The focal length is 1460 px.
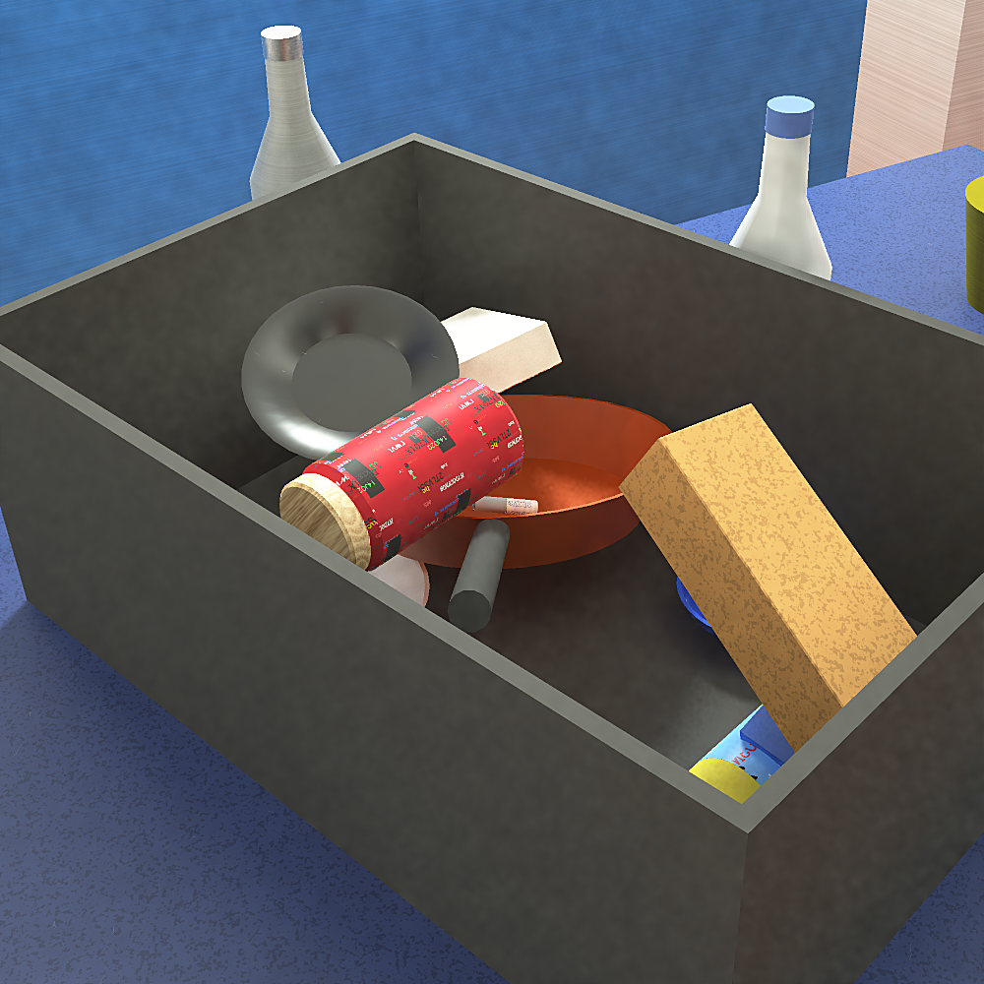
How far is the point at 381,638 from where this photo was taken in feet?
2.285

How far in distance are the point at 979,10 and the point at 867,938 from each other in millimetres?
1979

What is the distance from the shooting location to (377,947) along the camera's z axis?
788mm

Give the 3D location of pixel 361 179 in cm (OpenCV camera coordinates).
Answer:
(-9.8, -23.5, 109.8)

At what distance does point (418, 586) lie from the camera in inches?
39.19

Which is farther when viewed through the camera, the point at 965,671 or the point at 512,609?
the point at 512,609

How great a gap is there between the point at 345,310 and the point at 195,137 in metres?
0.520

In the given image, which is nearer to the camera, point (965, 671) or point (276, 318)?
point (965, 671)

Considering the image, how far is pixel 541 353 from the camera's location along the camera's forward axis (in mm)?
990

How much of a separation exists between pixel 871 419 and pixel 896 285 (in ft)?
1.567

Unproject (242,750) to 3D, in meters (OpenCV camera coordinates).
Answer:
(-0.150, 0.156, 0.880)

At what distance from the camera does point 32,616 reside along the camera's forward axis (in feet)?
3.345

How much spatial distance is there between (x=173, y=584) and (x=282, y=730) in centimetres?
10.5

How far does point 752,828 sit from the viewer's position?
0.565m

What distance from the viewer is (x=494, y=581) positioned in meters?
0.762

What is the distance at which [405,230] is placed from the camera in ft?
3.789
